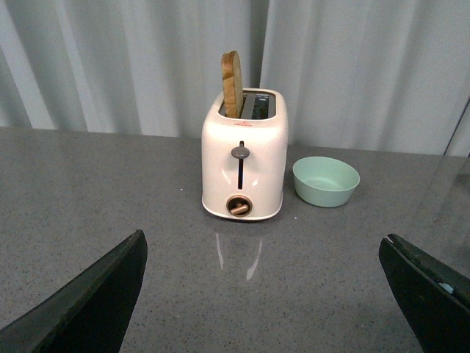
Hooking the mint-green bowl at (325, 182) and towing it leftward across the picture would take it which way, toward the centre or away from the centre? toward the centre
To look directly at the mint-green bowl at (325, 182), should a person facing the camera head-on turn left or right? left
